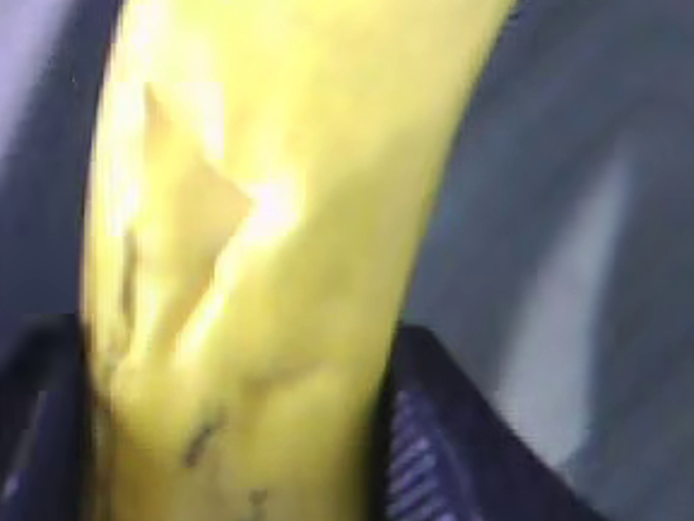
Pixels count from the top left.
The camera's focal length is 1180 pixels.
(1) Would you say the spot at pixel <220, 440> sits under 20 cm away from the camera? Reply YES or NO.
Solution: YES.
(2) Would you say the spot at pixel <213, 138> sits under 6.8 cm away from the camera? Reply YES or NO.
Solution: NO.
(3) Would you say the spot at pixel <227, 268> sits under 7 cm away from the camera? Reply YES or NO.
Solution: NO.
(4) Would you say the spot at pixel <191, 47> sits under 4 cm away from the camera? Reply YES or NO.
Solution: NO.
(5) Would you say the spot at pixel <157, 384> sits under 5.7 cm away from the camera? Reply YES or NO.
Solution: NO.
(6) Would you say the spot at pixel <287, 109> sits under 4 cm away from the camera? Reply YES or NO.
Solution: NO.
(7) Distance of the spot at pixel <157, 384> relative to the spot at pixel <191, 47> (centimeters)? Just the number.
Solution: 2.7
